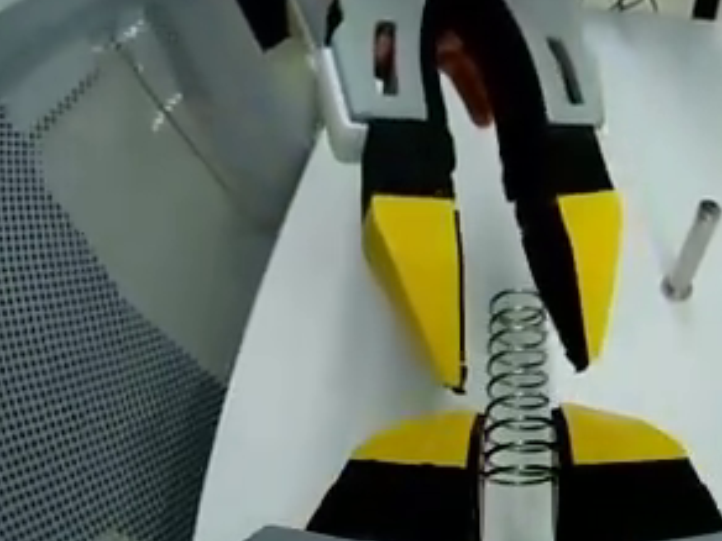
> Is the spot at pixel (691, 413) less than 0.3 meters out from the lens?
Yes
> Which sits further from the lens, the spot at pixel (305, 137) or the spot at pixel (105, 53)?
The spot at pixel (305, 137)
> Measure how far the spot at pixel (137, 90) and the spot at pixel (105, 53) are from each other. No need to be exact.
Approximately 0.03 meters
